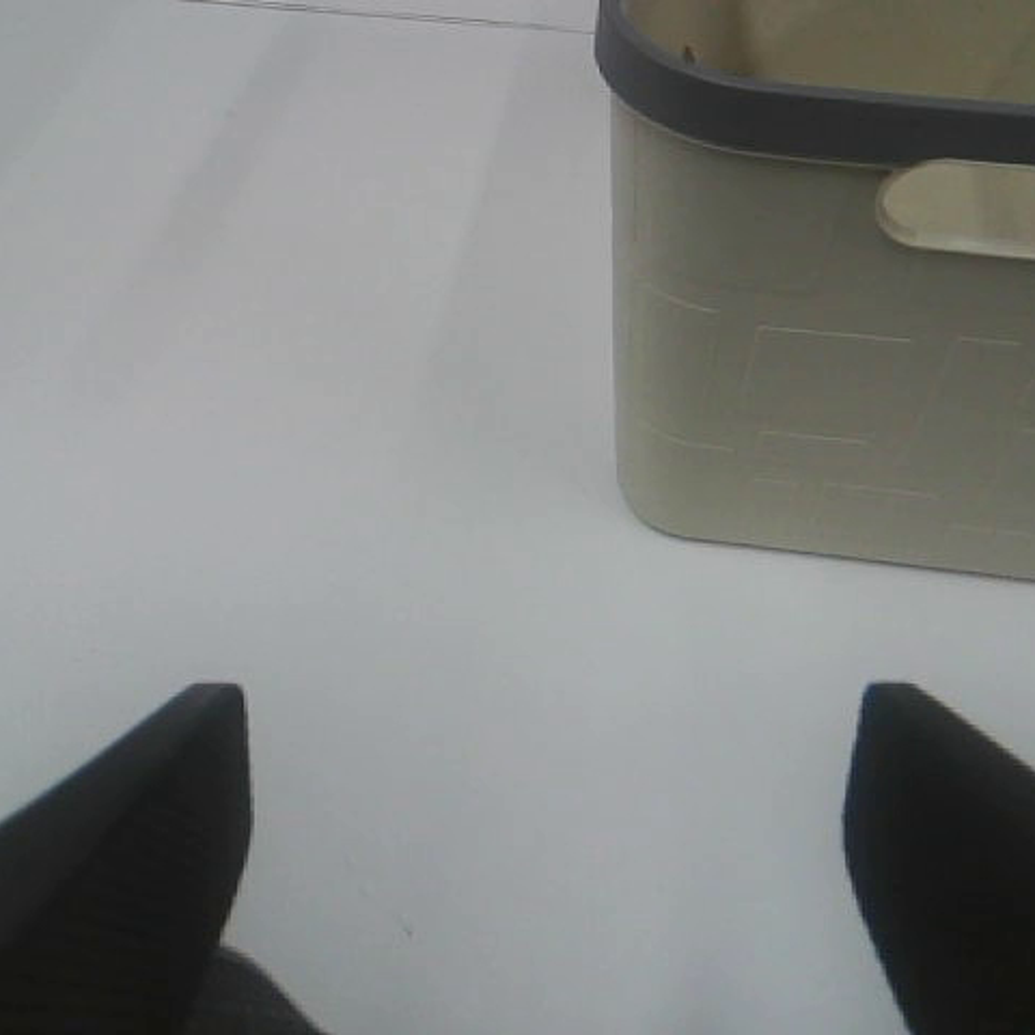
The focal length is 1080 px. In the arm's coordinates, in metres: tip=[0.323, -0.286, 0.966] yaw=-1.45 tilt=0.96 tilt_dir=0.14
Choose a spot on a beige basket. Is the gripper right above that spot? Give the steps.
Beige basket: at (936, 412)
Going straight down, the gripper lands: below the picture
Error right in the picture ≈ 0.125 m
Error up in the picture ≈ 0.168 m
Picture right, in the arm's axes = (cos(yaw), sin(yaw)) = (cos(-1.45), sin(-1.45)) = (0.121, -0.993)
Picture up, in the arm's axes = (-sin(yaw), cos(yaw)) = (0.993, 0.121)
Move = error right × picture right + error up × picture up = 0.125 × (0.121, -0.993) + 0.168 × (0.993, 0.121) = (0.182, -0.104) m
Target = tip + move = (0.323, -0.286) + (0.182, -0.104) = (0.505, -0.390) m
Distance to move = √(0.182² + (-0.104)²) = 0.210 m
Lined up (within 0.02 m)? 0.210 ≥ 0.02, so no
